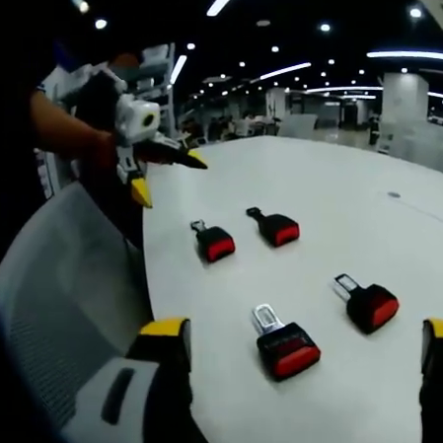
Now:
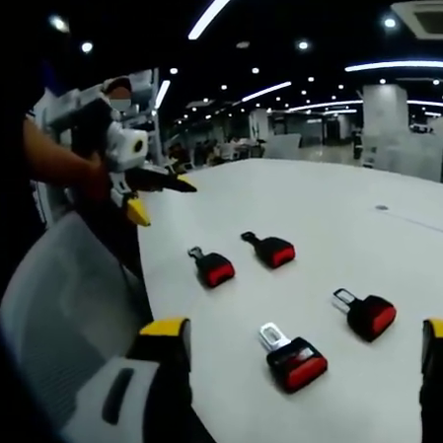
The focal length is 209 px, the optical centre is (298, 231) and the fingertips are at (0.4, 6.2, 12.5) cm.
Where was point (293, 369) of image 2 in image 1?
[283, 356]
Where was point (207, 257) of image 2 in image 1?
[209, 230]
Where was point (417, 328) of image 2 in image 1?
[417, 327]
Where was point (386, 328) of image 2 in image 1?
[386, 321]
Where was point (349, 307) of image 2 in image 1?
[350, 295]
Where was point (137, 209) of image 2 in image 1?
[141, 192]
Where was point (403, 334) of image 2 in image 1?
[402, 329]
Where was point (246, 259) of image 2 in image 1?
[248, 235]
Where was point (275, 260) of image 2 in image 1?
[278, 239]
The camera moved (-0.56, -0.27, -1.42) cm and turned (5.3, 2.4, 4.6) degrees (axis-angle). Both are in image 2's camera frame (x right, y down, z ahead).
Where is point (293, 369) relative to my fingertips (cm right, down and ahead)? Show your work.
Match in image 1: (283, 356)
Lens distortion: too large to triangulate
Depth ≈ 16.1 cm
Right of the camera ≈ -0.5 cm
Down from the camera ≈ 12.6 cm
From the fingertips = (right, down, depth) - fingertips = (-0.5, 12.6, 16.1) - (0.4, 6.2, 12.5) = (-0.9, 6.4, 3.6) cm
If I closed now, would that point be between the fingertips? no
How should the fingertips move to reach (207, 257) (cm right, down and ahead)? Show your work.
Match in image 1: (209, 230)
Lens distortion: small
Without the rotation = (209, 230) rotated by (-5.3, -2.4, -4.6) degrees = (199, 257)
Shift in x = 199 - 207 = -8 px, too small to triangulate
Depth ≈ 33.9 cm
Right of the camera ≈ -15.8 cm
Down from the camera ≈ 4.4 cm
From the fingertips = (right, down, depth) - fingertips = (-15.8, 4.4, 33.9) - (0.4, 6.2, 12.5) = (-16.2, -1.8, 21.4) cm
If I closed now, would that point be between the fingertips? no
